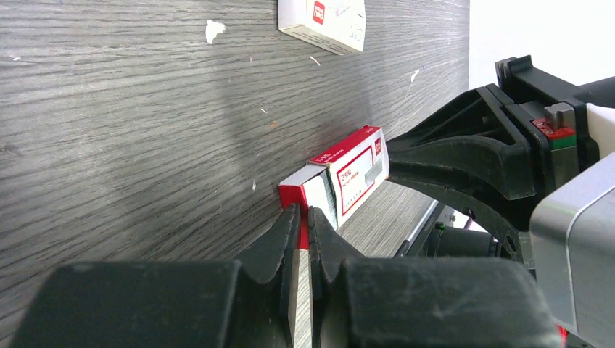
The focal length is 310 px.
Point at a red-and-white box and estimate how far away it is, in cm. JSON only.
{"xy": [331, 185], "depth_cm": 15.8}
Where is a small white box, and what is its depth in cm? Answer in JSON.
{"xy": [325, 22], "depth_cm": 14.2}
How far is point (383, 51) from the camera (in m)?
0.235
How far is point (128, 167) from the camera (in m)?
0.093
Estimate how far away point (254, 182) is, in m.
0.136
